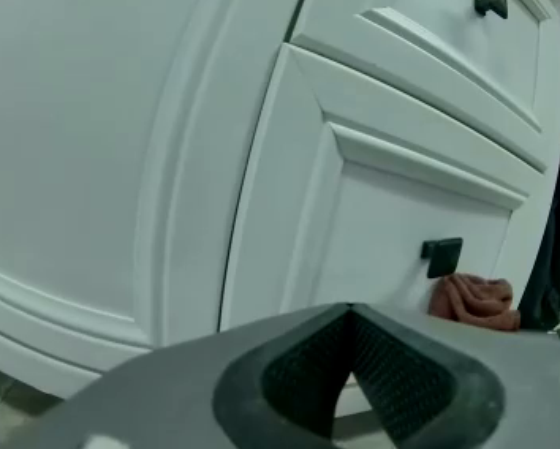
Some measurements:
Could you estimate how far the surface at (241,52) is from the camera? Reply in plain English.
The camera is separated from the surface at (241,52) by 10.5 centimetres.

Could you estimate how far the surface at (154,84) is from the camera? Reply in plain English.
The camera is separated from the surface at (154,84) by 10.8 centimetres.

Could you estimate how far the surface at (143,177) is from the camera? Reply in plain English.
The camera is separated from the surface at (143,177) by 12.0 centimetres.

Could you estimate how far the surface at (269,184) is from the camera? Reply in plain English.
The camera is separated from the surface at (269,184) by 12.4 centimetres.

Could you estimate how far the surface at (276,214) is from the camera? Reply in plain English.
The camera is separated from the surface at (276,214) by 13.0 centimetres.

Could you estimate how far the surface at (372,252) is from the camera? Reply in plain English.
The camera is separated from the surface at (372,252) by 15.3 centimetres.

